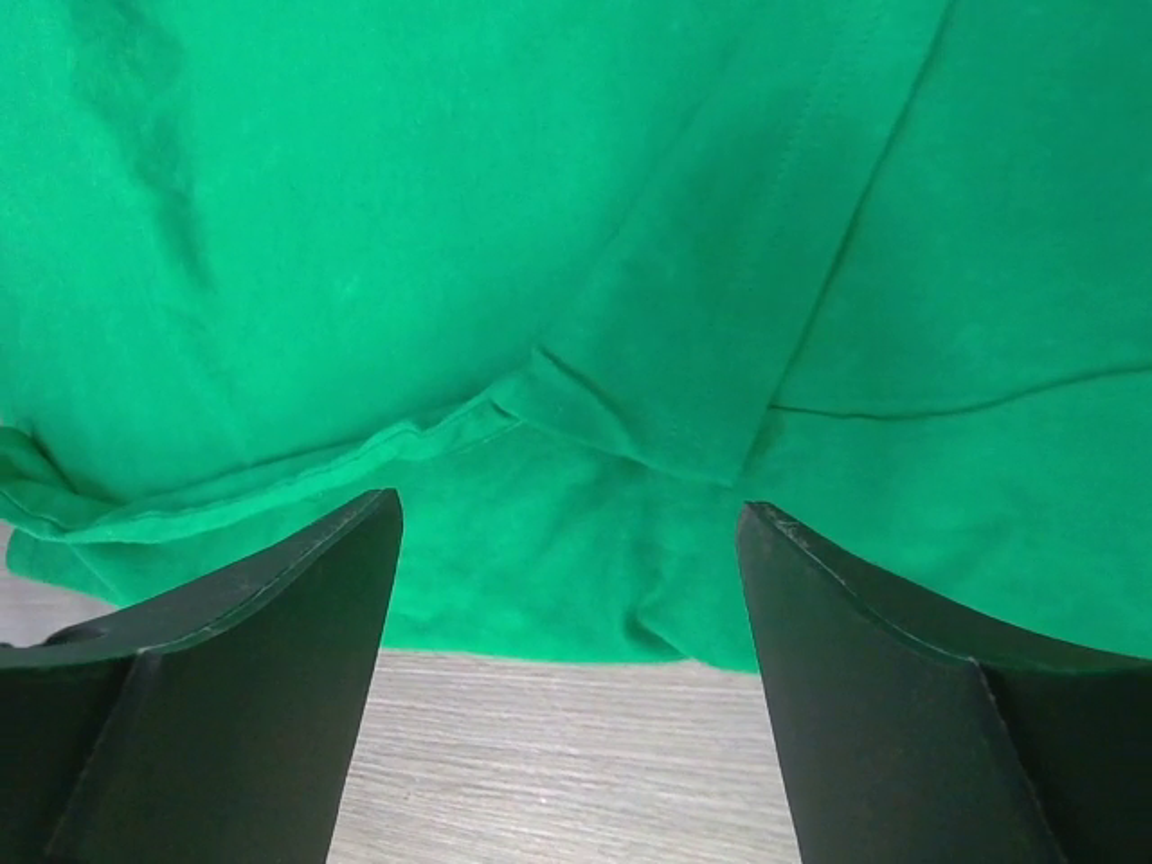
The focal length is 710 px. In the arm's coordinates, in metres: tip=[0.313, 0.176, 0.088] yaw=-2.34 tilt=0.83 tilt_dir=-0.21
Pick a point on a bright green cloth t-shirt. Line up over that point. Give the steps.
Bright green cloth t-shirt: at (589, 274)
Where the gripper would land: (676, 459)
Offset right in the picture ≈ -0.032 m
Offset up in the picture ≈ 0.051 m
Picture right, in the arm's axes = (cos(yaw), sin(yaw)) = (cos(-2.34), sin(-2.34)) = (-0.696, -0.718)
Picture up, in the arm's axes = (-sin(yaw), cos(yaw)) = (0.718, -0.696)
Move = offset right × picture right + offset up × picture up = -0.032 × (-0.696, -0.718) + 0.051 × (0.718, -0.696) = (0.059, -0.013) m
New position = tip + move = (0.313, 0.176) + (0.059, -0.013) = (0.372, 0.163) m
Distance to move = √(0.059² + (-0.013)²) = 0.060 m
Lined up already (within 0.02 m)? 0.060 ≥ 0.02, so no
